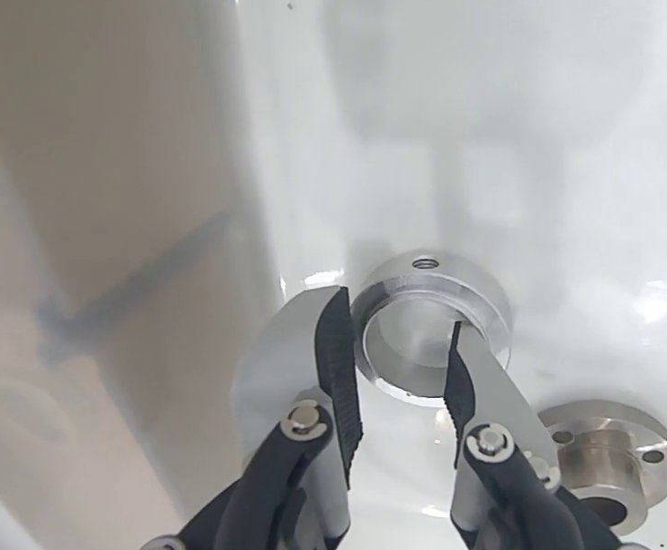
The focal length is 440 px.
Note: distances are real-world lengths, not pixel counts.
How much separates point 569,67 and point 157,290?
0.11 m

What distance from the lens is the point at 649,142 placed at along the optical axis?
0.310ft

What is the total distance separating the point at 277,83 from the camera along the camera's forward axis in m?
0.12

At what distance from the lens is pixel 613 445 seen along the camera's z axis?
11.8 centimetres

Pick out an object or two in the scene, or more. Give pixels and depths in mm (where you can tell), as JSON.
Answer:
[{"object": "silver ring", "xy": [438, 284]}, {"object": "flanged metal hub", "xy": [614, 467], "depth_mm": 114}]

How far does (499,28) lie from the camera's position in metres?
0.10

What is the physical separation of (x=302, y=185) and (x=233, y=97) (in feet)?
0.09

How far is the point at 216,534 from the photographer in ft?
0.24

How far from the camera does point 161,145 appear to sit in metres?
0.10

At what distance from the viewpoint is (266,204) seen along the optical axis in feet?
0.44

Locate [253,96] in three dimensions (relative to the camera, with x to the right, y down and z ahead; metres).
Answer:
(-0.020, -0.045, 0.121)

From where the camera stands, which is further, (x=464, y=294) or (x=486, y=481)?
(x=464, y=294)

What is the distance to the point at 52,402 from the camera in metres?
0.08

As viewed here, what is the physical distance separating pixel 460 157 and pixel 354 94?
30 mm

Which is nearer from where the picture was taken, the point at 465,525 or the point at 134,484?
the point at 465,525

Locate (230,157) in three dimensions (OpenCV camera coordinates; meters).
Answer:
(-0.027, -0.031, 0.127)

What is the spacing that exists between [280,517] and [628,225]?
0.346 ft

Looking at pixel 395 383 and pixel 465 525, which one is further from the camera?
pixel 395 383
